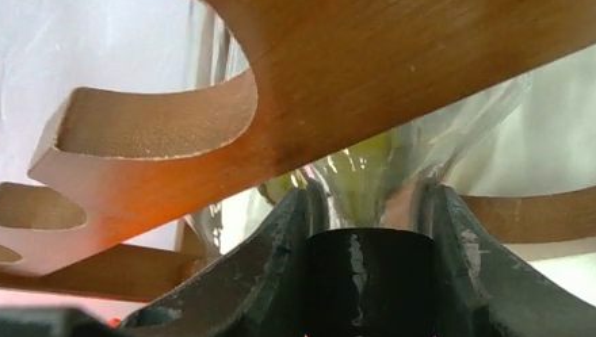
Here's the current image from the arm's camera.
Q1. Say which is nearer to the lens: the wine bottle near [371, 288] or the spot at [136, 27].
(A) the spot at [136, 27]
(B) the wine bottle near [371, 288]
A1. B

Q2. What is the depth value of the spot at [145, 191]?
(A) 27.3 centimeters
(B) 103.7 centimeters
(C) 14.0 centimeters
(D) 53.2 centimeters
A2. C

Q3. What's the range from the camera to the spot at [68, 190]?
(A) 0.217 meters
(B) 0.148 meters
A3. B

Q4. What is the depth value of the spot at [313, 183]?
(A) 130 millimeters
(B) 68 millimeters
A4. A

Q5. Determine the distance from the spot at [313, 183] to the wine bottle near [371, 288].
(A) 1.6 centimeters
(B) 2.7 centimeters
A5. B

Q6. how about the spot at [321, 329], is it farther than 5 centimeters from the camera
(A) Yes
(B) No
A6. A

